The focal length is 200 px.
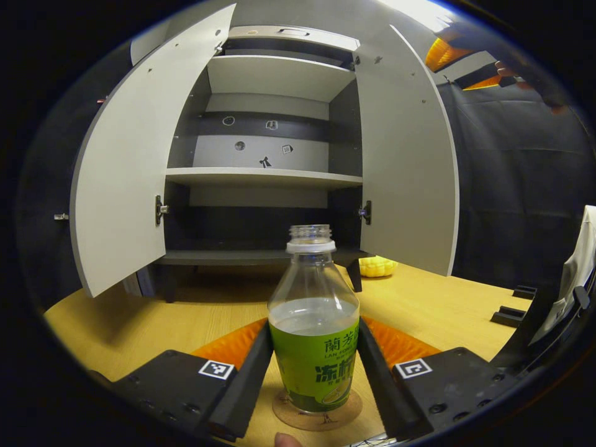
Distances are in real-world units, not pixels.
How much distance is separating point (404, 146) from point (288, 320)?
14.91 inches

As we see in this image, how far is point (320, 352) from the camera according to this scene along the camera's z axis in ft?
0.303

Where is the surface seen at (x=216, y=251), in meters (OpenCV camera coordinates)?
(-0.190, 0.073, 0.432)

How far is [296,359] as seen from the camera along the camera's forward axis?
0.317ft

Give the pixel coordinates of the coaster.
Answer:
[316, 417]

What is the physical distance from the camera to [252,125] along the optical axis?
639mm

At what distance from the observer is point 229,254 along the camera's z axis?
423 millimetres

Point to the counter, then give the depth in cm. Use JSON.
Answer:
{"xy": [178, 316], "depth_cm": 31.8}

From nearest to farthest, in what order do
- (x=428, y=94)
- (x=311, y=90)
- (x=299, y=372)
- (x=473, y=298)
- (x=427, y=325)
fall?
(x=299, y=372)
(x=428, y=94)
(x=427, y=325)
(x=473, y=298)
(x=311, y=90)

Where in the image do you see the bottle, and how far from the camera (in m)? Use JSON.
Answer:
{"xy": [314, 323], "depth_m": 0.098}

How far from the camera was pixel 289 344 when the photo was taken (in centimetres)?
9.9

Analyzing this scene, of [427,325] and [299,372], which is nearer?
[299,372]

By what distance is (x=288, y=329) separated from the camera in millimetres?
101

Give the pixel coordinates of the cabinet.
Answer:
[265,180]

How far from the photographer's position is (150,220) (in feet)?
0.934

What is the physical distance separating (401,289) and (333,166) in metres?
0.509

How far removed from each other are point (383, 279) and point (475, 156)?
4.429 ft

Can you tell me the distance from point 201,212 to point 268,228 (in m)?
0.234

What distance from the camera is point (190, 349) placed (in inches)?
8.79

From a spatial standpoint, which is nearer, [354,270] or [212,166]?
[354,270]

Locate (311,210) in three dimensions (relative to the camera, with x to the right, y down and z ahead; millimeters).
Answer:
(46, -53, 692)
